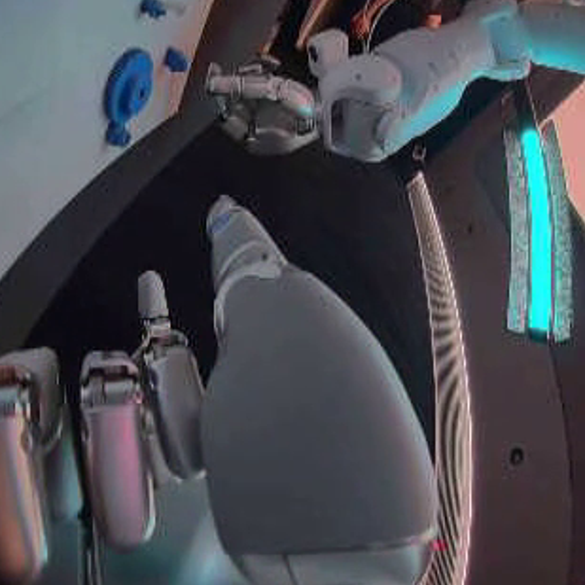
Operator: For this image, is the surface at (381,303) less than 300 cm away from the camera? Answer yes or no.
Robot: yes
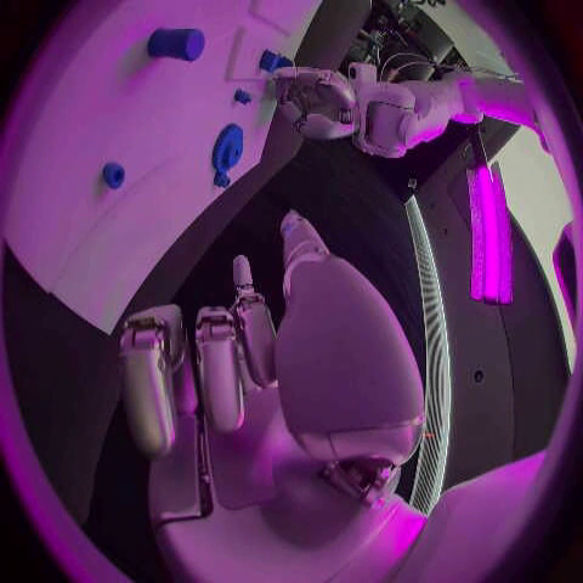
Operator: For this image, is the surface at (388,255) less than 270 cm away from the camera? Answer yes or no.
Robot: yes
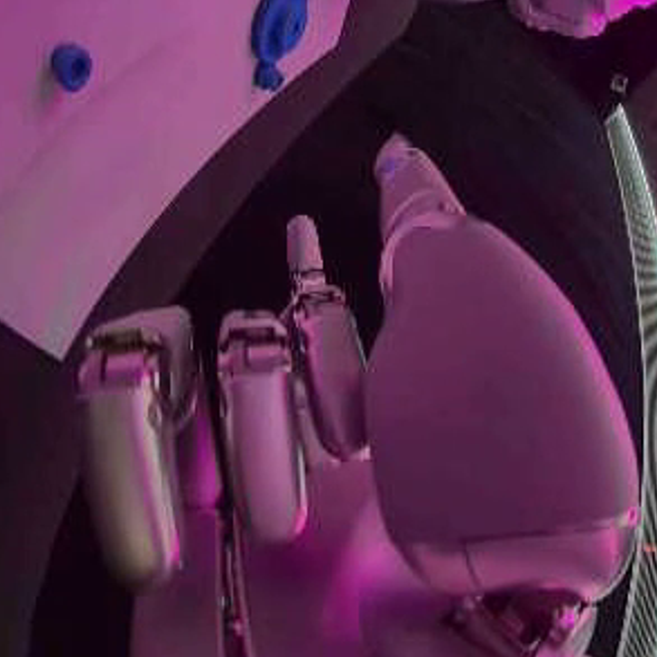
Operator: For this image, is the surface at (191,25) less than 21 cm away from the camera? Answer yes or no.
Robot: yes
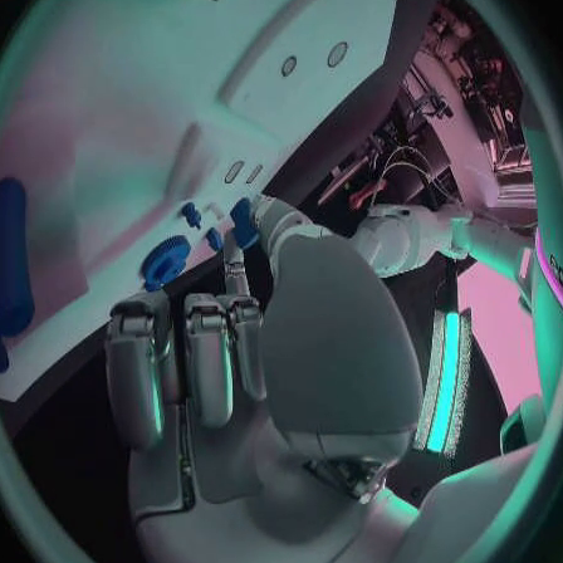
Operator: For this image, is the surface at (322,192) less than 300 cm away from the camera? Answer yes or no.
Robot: yes
